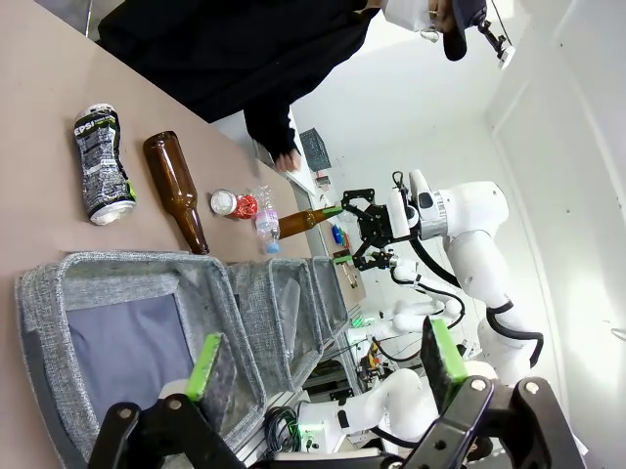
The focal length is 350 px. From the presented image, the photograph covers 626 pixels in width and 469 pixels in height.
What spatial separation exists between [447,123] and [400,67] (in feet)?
4.330

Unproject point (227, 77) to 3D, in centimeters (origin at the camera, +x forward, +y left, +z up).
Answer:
(67.2, 18.0, 33.8)

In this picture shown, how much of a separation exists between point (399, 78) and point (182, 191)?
7.963 feet

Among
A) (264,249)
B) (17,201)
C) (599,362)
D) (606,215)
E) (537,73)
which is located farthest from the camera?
(599,362)

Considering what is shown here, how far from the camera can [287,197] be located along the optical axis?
1.211m

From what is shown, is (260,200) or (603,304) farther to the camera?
(603,304)

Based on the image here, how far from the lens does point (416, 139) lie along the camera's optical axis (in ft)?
11.691

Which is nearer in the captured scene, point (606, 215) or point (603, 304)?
point (606, 215)

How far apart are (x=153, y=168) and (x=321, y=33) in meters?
0.451

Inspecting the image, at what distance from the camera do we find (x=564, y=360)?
3055mm

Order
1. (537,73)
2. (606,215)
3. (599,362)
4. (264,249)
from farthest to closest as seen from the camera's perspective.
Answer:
1. (599,362)
2. (537,73)
3. (606,215)
4. (264,249)

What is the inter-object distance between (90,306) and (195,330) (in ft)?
0.581

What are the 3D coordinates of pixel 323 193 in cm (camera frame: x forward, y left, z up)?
(238.3, -6.4, 31.1)

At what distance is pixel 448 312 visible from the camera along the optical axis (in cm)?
204.8

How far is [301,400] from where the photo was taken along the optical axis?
108.2cm

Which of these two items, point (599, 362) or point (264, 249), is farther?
point (599, 362)

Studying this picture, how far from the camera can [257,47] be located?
0.619m

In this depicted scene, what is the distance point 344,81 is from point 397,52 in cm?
46.1

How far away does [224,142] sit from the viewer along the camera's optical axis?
80.6cm

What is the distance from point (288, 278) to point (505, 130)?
10.223 feet

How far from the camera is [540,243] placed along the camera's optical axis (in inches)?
121.05

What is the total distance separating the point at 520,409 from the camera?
8.8 centimetres

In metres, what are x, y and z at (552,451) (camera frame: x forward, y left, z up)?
(0.065, -0.062, -0.055)
